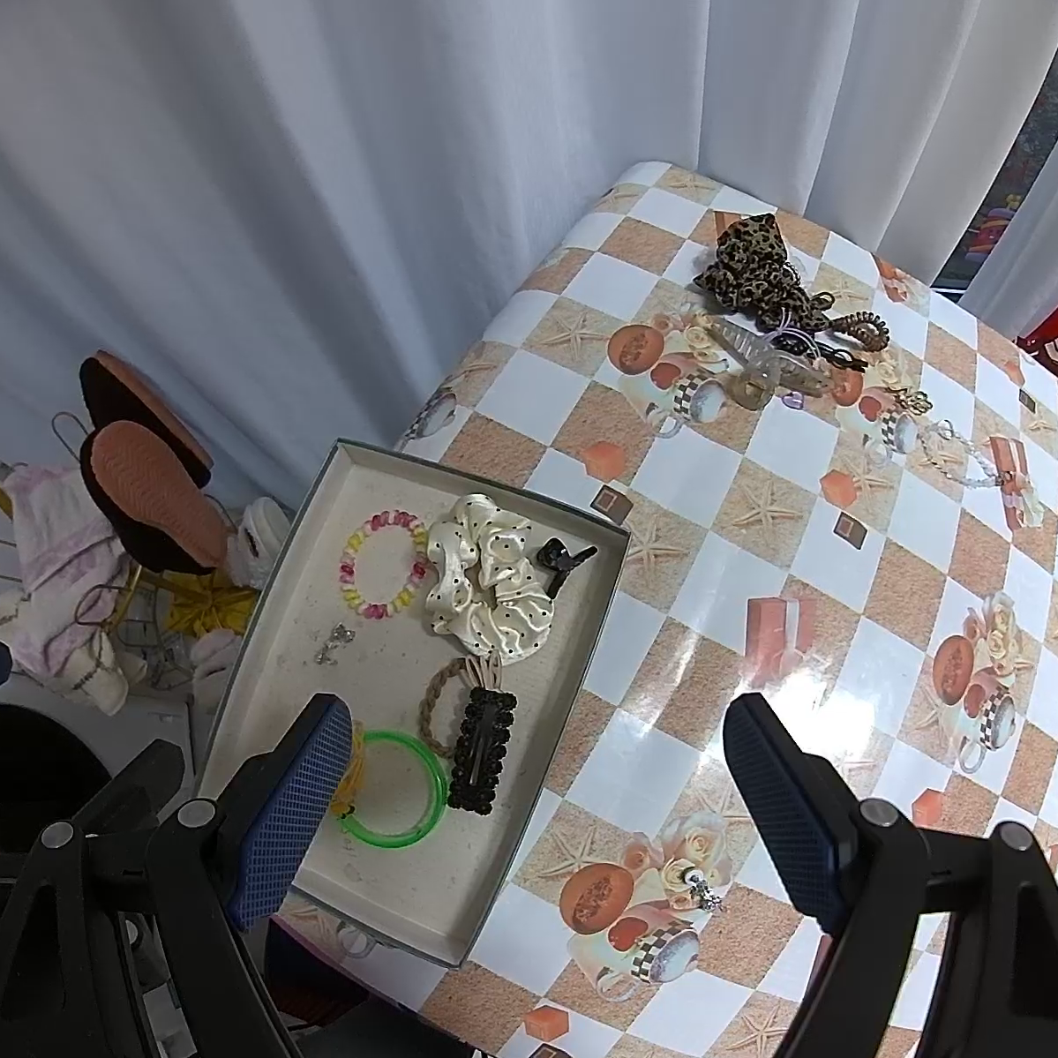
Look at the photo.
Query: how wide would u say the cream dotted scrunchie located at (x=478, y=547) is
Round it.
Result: 3 inches
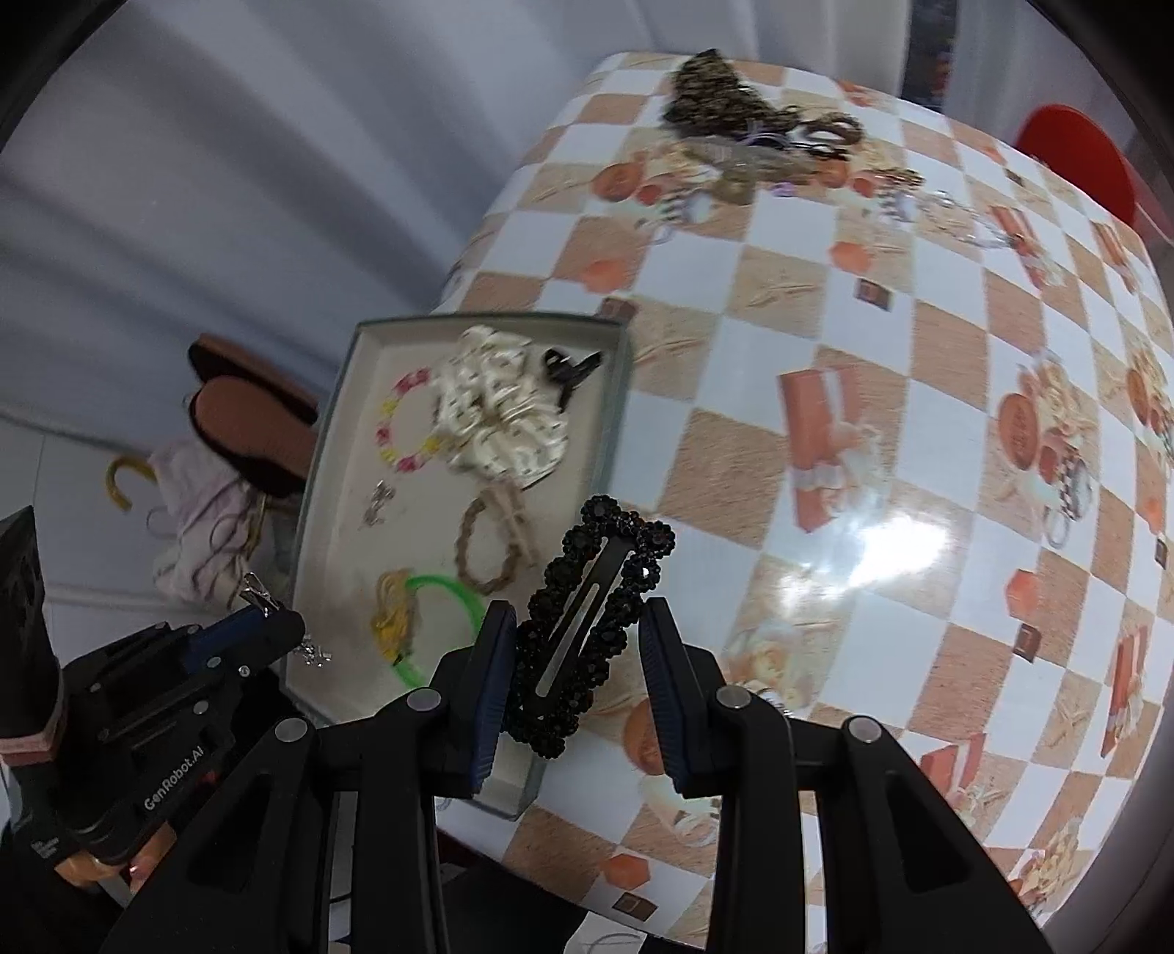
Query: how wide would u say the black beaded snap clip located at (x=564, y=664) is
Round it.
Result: 1 inch
